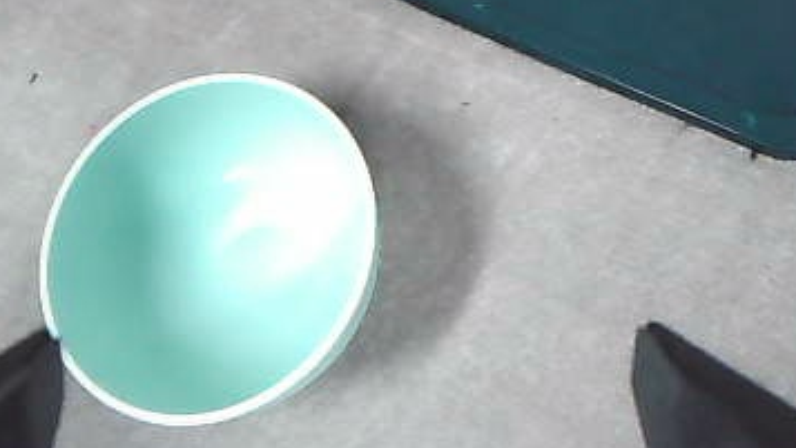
Q: left/right distance from the fingertips to the bowl at (x=210, y=248)
In inches, please. No need to be exact. Number only. Positive means right.
A: -2
Q: How far does the arm still need to advance before the fingertips are even with the bowl at (x=210, y=248)? In inches, please. No need to be exact. Number only.
A: 10
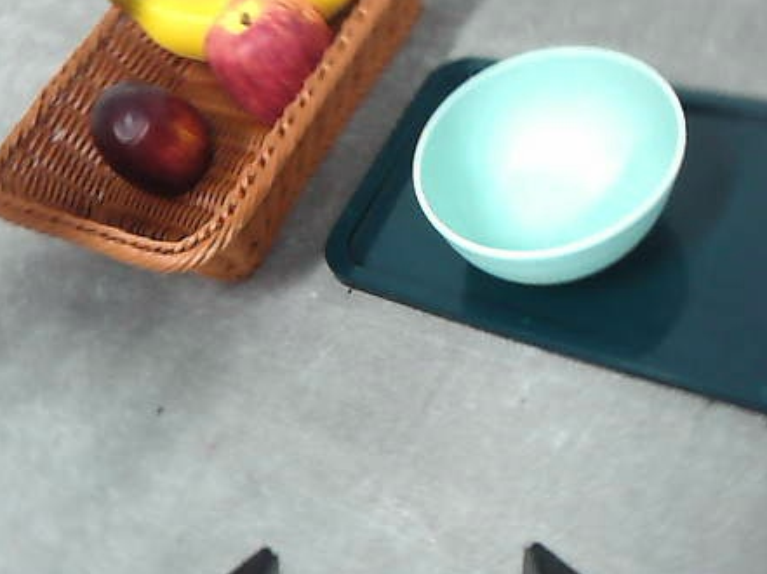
Q: left/right distance from the fingertips to the red apple at (x=265, y=51)
In inches, please. No need to be exact. Number only. Use signs: + is right.
A: -3
Q: How far does the arm still need to advance before the fingertips are even with the brown woven wicker basket at (x=251, y=197)? In inches, please. No need to be exact. Number only.
A: 12
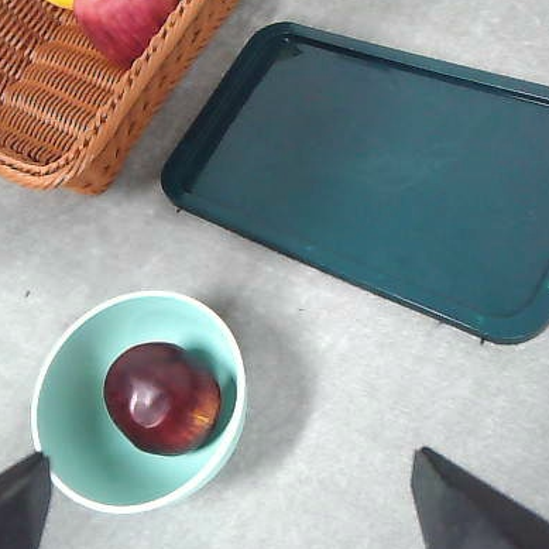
Q: left/right distance from the fingertips to the tray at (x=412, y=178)
In inches, please. No need to be exact. Number only. Count right as positive.
A: 4
Q: How far does the arm still need to advance before the fingertips are even with the tray? In inches, please. No need to be exact. Number only.
A: 12
